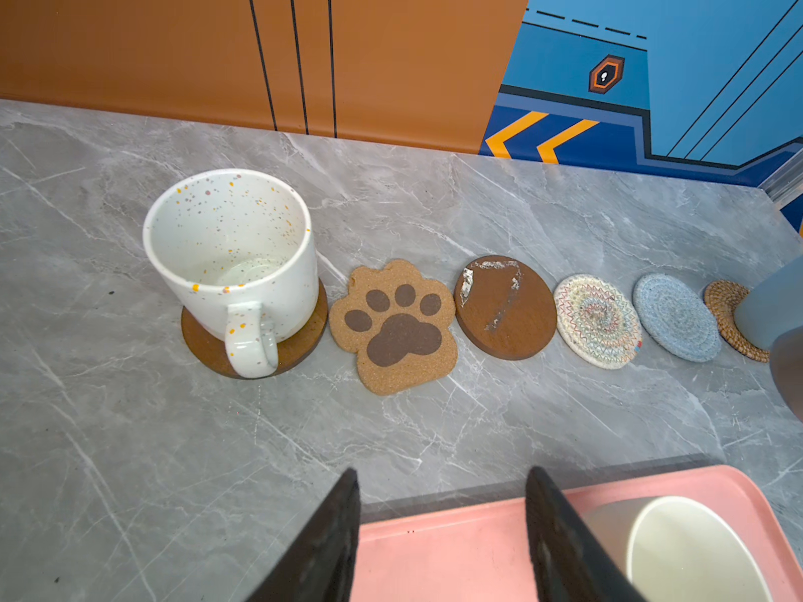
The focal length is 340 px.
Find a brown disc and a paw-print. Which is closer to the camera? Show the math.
Brown disc: at (502, 295), depth: about 34.5 cm
Paw-print: at (391, 320), depth: about 30.9 cm
Comparison: 30.9 < 34.5
Answer: paw-print
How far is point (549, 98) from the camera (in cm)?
45.2
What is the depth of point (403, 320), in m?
0.312
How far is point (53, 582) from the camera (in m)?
0.190
